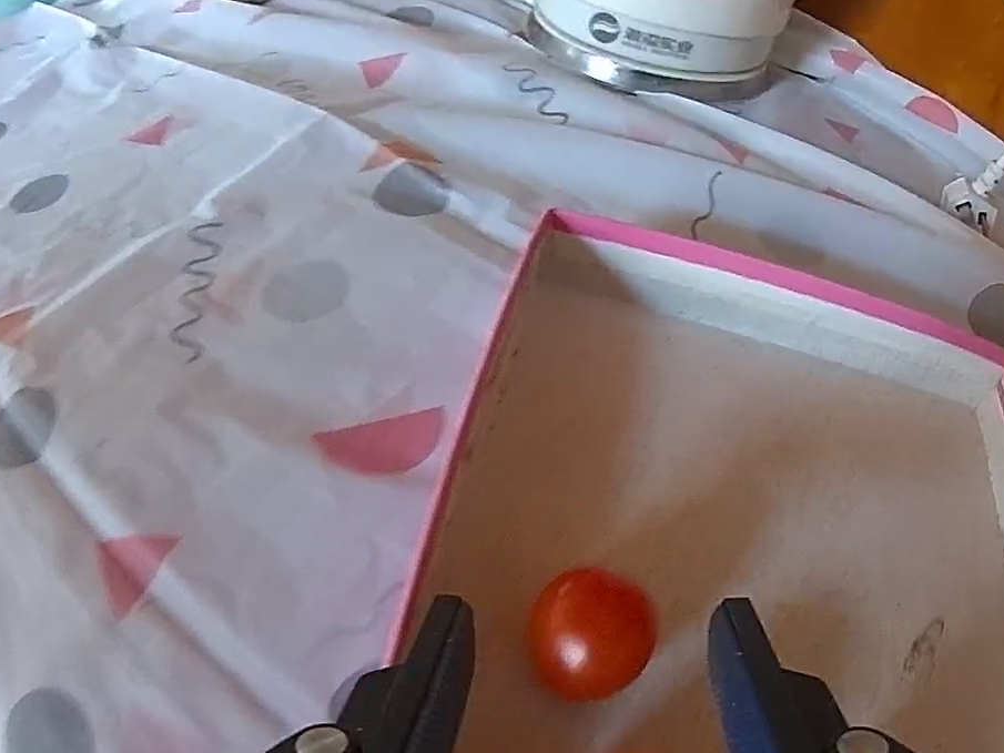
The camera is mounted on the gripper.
Tell me if the red tomato is wider than 1.2 centimetres. Return a boolean.
True

